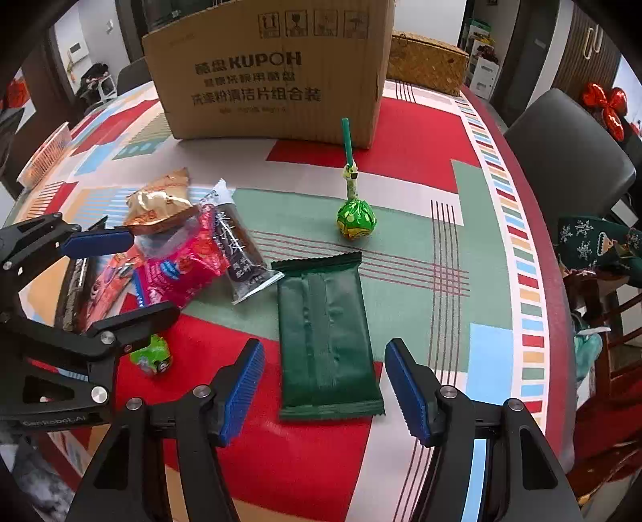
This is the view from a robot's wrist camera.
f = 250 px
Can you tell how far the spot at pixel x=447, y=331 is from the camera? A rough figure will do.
About 5 inches.
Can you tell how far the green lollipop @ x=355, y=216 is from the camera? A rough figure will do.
About 6 inches.
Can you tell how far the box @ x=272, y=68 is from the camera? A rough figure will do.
About 6 inches.
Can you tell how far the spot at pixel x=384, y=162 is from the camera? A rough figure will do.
About 8 inches.
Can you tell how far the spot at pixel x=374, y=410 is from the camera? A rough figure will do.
About 4 inches.
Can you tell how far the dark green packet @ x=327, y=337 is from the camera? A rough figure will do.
About 5 inches.
